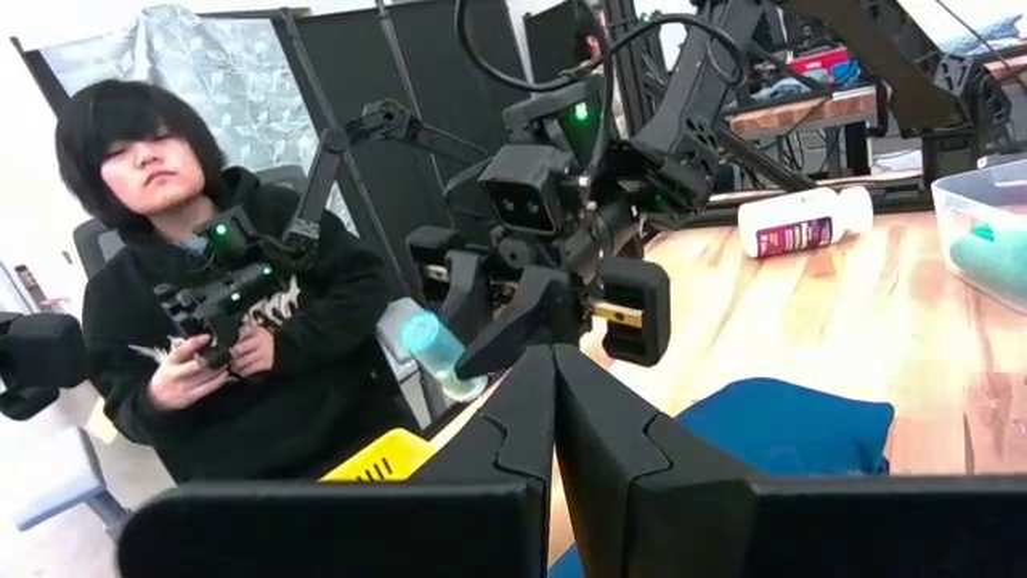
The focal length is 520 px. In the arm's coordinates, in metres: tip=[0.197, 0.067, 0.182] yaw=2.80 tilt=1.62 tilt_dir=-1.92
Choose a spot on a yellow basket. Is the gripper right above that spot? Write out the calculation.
Yellow basket: at (397, 451)
Going straight down, the gripper lands: below the picture
Error right in the picture ≈ -0.141 m
Error up in the picture ≈ 0.223 m
Picture right, in the arm's axes = (cos(yaw), sin(yaw)) = (cos(2.80), sin(2.80)) = (-0.942, 0.335)
Picture up, in the arm's axes = (-sin(yaw), cos(yaw)) = (-0.335, -0.942)
Move = error right × picture right + error up × picture up = -0.141 × (-0.942, 0.335) + 0.223 × (-0.335, -0.942) = (0.058, -0.257) m
New position = tip + move = (0.197, 0.067) + (0.058, -0.257) = (0.255, -0.190) m
Length of the move = √(0.058² + (-0.257)²) = 0.263 m
Lined up (within 0.02 m)? 0.263 ≥ 0.02, so no
